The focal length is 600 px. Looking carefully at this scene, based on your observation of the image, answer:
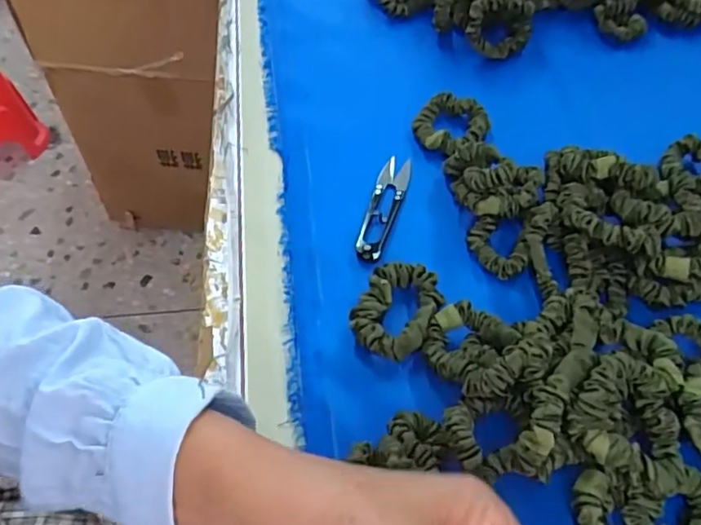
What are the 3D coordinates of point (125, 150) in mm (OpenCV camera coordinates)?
(-429, -214, 1148)

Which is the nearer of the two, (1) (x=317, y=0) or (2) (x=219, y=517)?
(2) (x=219, y=517)

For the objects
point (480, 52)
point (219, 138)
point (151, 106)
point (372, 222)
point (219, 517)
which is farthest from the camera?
point (151, 106)

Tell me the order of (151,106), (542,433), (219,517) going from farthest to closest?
(151,106) → (542,433) → (219,517)

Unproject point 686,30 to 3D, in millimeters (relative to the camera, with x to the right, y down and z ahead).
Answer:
(316, -218, 565)

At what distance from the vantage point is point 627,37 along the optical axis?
1.833 feet

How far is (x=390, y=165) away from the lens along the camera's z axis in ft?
1.505

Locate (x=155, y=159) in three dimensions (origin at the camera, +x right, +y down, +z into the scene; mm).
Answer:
(-374, -198, 1154)

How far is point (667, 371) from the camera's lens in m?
0.330

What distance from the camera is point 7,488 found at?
387mm

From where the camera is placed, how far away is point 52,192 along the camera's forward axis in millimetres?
1380

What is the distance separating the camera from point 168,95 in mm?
1020

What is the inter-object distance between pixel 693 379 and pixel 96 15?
0.927m

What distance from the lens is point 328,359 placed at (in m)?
0.361

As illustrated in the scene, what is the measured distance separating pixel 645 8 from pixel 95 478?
594 millimetres

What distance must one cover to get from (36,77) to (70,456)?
5.588ft

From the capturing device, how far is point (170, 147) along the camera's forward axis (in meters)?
1.120

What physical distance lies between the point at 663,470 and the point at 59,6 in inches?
38.85

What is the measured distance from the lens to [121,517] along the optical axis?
0.255 m

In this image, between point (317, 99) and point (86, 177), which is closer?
point (317, 99)

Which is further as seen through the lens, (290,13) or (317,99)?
(290,13)

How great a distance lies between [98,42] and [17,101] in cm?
59.0

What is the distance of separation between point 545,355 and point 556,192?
13.5 centimetres
